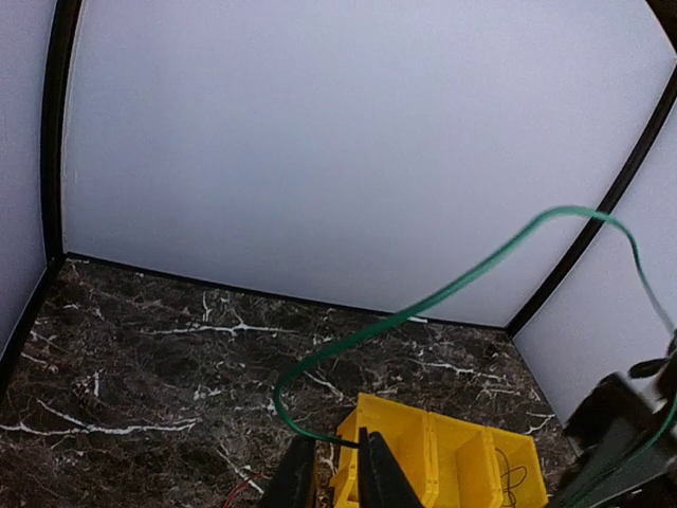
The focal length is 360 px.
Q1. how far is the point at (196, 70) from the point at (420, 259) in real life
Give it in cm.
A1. Approximately 57.1 centimetres.

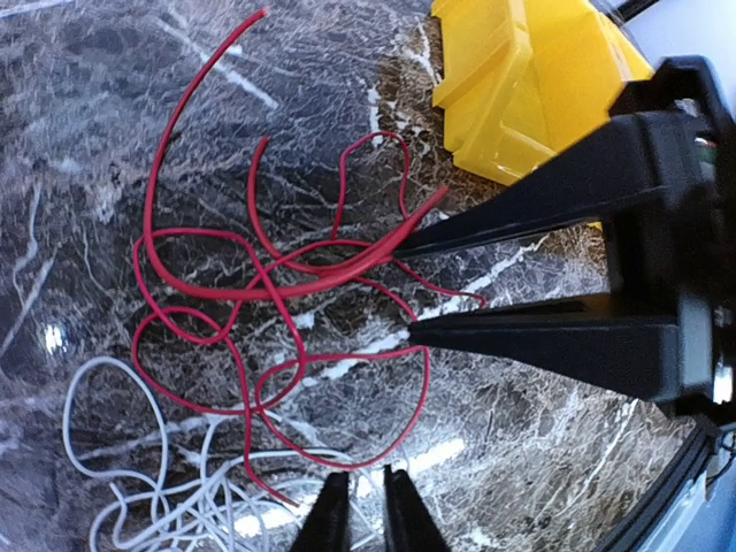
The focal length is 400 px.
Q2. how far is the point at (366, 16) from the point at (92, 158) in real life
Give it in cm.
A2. Approximately 18.4 centimetres.

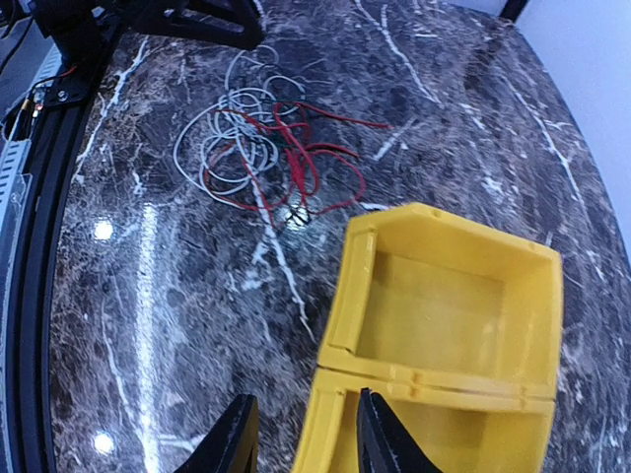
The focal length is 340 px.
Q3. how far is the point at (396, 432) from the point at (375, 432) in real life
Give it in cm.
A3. Approximately 0.7 centimetres.

